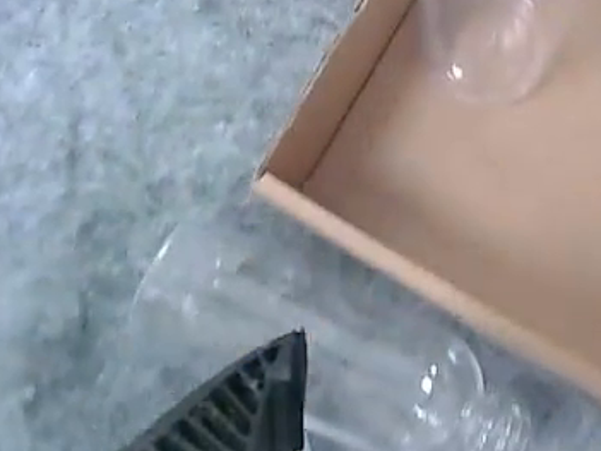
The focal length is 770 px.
Depth-wise, the uncapped bottle located at (x=322, y=340) or the surface at (x=237, y=21): which comes first? The uncapped bottle located at (x=322, y=340).
Depth of the surface at (x=434, y=261) from the viewer? 24.7 cm.
How far away from the viewer does the surface at (x=523, y=134) sit? 25.6 cm.
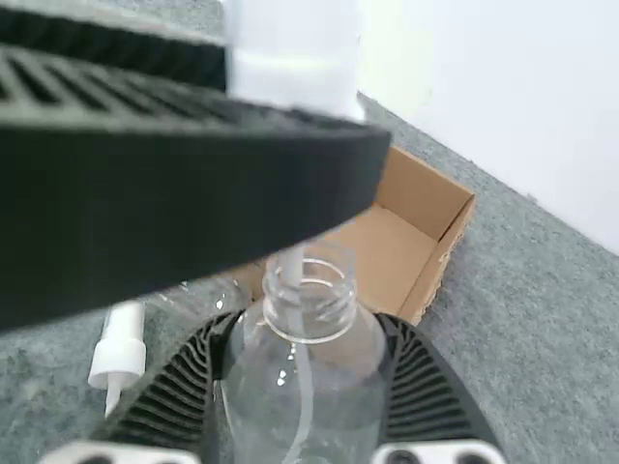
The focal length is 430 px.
Depth-wise, the surface at (x=456, y=178) or the surface at (x=427, y=241): which comes first? The surface at (x=427, y=241).
Depth of the surface at (x=540, y=184) from the viewer? 46.2 cm.
How far away from the viewer does the surface at (x=548, y=20) sit? 40.6 cm.
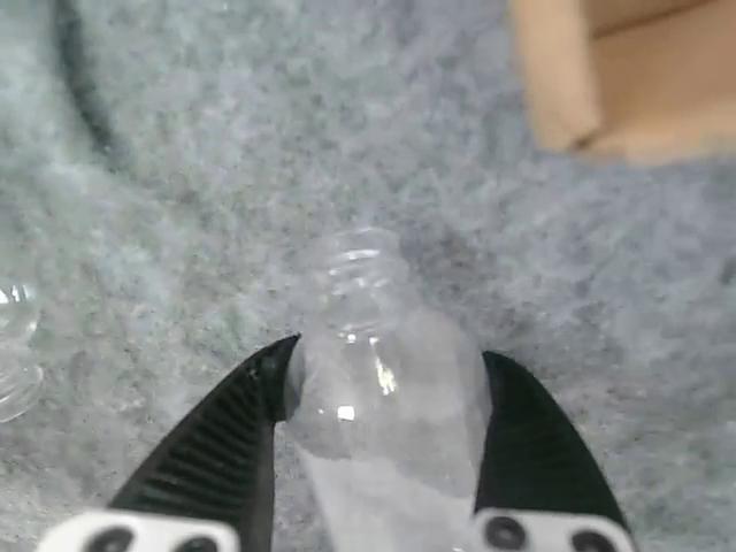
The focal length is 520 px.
Depth of the surface at (x=685, y=335) from the viewer? 11.2 cm.
How far away from the viewer does the surface at (x=83, y=35) sit? 11.1 cm.
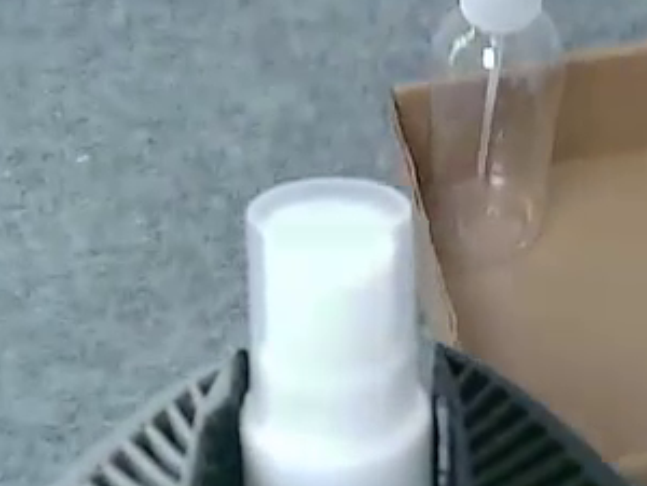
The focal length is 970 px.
Depth of the surface at (x=188, y=297) from the viewer? 40.5 cm.
How far away from the viewer does the surface at (x=643, y=11) sit? 48.0 cm.
